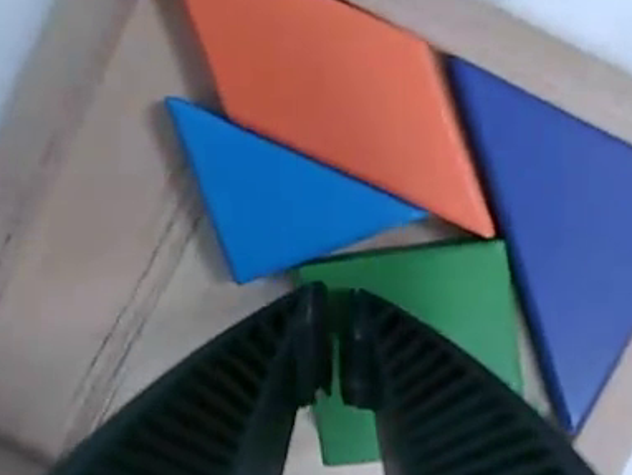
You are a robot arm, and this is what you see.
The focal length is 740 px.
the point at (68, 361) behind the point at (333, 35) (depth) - 0.8 inches
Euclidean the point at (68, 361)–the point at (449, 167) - 2.9 inches
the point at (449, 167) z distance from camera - 4.6 inches
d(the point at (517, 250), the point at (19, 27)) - 3.6 inches
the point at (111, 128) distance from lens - 5.0 inches
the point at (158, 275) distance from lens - 5.2 inches
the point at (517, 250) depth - 4.7 inches
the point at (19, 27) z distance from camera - 5.0 inches
